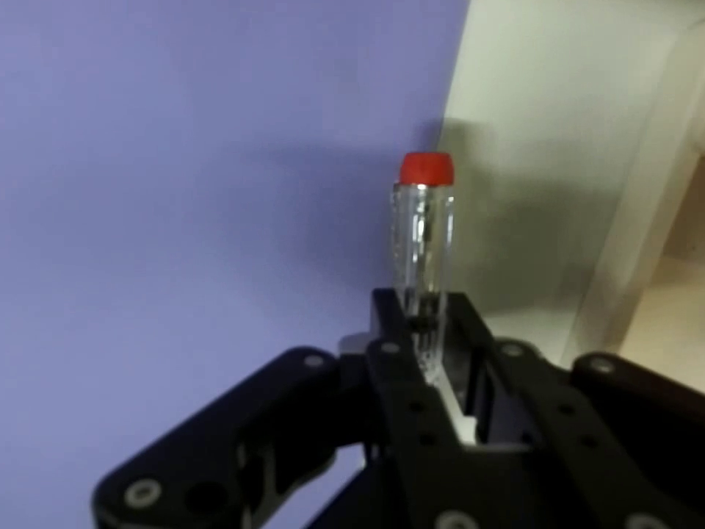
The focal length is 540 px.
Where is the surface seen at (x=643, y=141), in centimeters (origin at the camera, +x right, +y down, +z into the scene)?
(9.2, -3.9, 17.6)

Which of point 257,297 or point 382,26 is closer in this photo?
point 382,26

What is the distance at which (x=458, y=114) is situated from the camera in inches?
6.95

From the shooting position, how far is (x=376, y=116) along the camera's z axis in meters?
0.177

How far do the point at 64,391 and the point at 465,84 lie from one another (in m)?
0.189

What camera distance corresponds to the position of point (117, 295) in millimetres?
197

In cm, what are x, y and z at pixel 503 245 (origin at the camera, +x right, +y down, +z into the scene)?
(5.2, -0.6, 18.9)

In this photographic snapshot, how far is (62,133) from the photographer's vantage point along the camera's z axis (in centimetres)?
18.0

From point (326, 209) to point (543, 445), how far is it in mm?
114

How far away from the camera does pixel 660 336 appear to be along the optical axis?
19.6cm

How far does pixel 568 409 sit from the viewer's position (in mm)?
100

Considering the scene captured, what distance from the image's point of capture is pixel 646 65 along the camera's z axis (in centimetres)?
17.2

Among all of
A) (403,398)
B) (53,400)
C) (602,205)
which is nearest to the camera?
(403,398)

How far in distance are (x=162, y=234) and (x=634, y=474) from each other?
0.160 m

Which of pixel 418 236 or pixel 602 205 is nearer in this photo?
pixel 418 236

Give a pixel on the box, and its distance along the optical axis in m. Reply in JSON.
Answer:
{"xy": [642, 228], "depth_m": 0.165}

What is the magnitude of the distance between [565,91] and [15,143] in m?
0.184

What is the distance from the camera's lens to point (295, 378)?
11.2 centimetres
